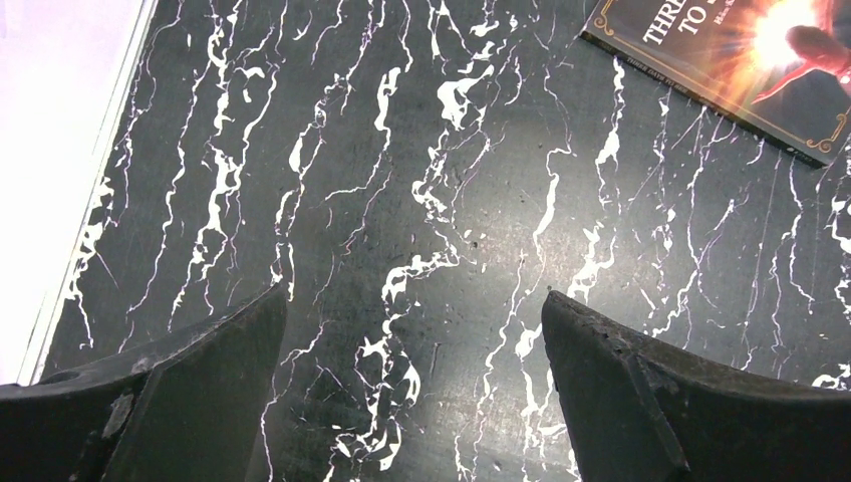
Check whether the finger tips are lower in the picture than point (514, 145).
yes
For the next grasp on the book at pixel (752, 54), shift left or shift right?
right
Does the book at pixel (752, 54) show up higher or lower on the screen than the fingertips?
higher
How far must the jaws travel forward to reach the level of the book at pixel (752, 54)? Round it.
24 centimetres
